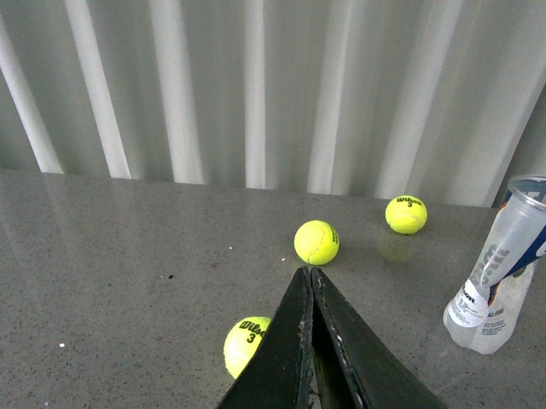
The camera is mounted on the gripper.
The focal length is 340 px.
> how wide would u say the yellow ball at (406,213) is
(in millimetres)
67 mm.
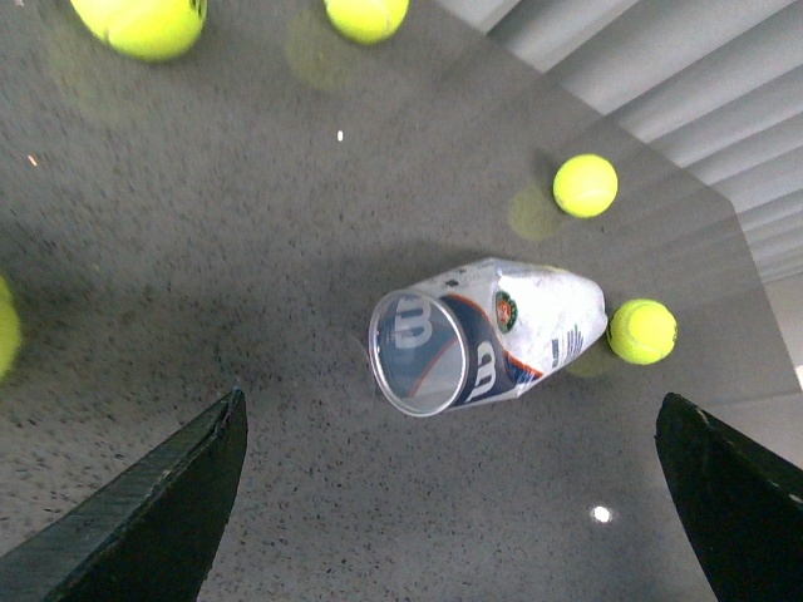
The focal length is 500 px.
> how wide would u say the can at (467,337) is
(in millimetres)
89 mm.
